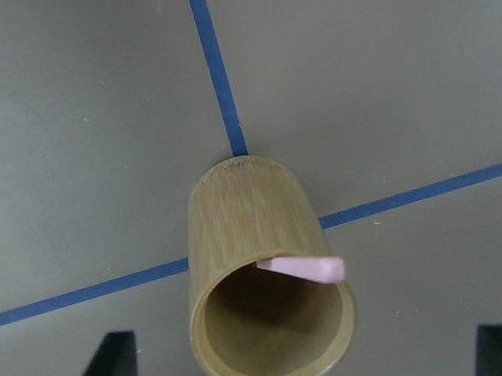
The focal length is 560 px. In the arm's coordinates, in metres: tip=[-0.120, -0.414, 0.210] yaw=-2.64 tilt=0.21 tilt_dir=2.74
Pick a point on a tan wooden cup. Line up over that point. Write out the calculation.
Tan wooden cup: at (267, 331)
Spot straight below the gripper: (236, 138)
Offset right in the image ≈ 0.008 m
Offset up in the image ≈ -0.091 m
Image right, in the arm's axes = (cos(yaw), sin(yaw)) = (cos(-2.64), sin(-2.64)) = (-0.877, -0.481)
Image up, in the arm's axes = (-sin(yaw), cos(yaw)) = (0.481, -0.877)
Move = offset right · image right + offset up · image up = 0.008 · (-0.877, -0.481) + (-0.091) · (0.481, -0.877) = (-0.051, 0.076) m
New position = tip + move = (-0.120, -0.414) + (-0.051, 0.076) = (-0.171, -0.338) m
Length of the move = √((-0.051)² + 0.076²) = 0.092 m
Lined up before the move (within 0.02 m)? 0.092 ≥ 0.02, so no
